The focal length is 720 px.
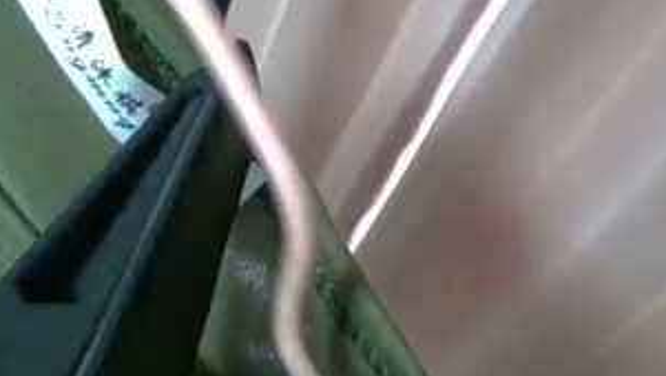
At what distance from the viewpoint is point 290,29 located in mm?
808

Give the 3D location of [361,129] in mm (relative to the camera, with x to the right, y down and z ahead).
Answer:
(35, -66, 804)

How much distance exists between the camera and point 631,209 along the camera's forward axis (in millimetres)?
585

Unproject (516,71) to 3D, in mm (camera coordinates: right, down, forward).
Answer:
(160, -100, 603)

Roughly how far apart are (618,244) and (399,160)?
25.9cm

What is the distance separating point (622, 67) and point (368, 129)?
0.330 metres

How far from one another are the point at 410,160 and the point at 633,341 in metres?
0.290

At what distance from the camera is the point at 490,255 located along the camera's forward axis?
0.753 metres

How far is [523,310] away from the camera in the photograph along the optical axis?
0.759 m

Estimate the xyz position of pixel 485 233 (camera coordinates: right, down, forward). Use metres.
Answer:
(0.160, 0.047, 0.741)

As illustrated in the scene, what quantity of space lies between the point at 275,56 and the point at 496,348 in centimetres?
42.6

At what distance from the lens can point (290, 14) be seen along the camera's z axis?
0.798 metres

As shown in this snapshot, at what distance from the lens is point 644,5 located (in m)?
0.479

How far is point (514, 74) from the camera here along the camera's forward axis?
607mm

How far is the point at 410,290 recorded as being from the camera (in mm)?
893

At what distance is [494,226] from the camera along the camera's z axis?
2.387ft
